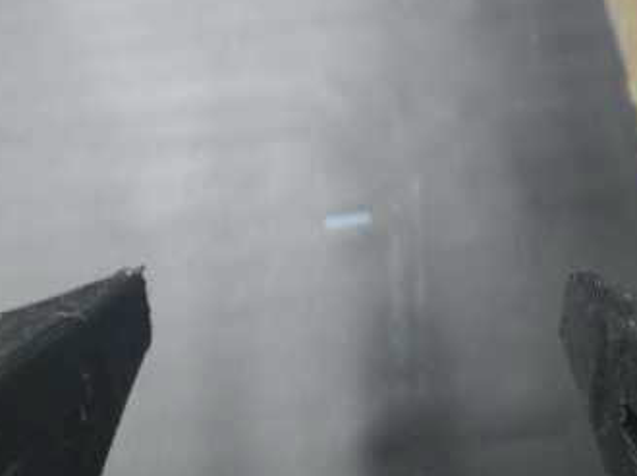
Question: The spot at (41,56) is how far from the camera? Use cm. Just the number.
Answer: 58.1

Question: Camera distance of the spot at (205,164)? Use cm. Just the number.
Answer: 51.9

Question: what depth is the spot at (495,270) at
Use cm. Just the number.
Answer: 46.1

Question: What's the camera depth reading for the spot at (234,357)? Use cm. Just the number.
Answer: 45.4

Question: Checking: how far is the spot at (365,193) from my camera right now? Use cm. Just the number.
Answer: 49.5

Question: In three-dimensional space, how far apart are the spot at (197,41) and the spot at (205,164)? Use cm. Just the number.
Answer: 7.9

